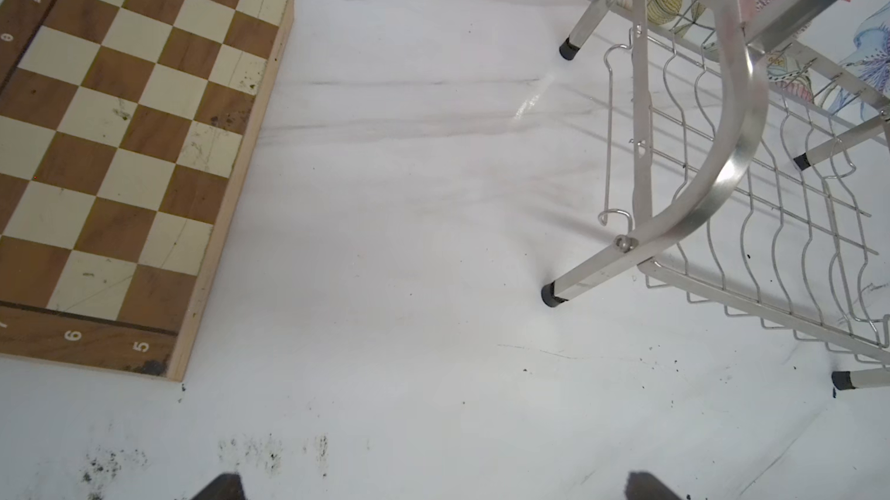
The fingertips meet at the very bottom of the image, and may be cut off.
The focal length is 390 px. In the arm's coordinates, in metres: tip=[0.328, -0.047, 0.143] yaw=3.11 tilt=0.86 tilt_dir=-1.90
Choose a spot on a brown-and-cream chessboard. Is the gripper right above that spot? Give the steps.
Brown-and-cream chessboard: at (61, 189)
Where the gripper would land: (358, 458)
Error right in the picture ~ -0.147 m
Error up in the picture ~ 0.111 m
Picture right, in the arm's axes = (cos(yaw), sin(yaw)) = (cos(3.11), sin(3.11)) = (-1.000, 0.032)
Picture up, in the arm's axes = (-sin(yaw), cos(yaw)) = (-0.032, -1.000)
Move = error right * picture right + error up * picture up = -0.147 * (-1.000, 0.032) + 0.111 * (-0.032, -1.000) = (0.143, -0.116) m
Goal = tip + move = (0.328, -0.047) + (0.143, -0.116) = (0.471, -0.163) m
Length of the move = sqrt(0.143**2 + (-0.116)**2) = 0.184 m
Lined up (within 0.02 m)? 0.184 >= 0.02, so no
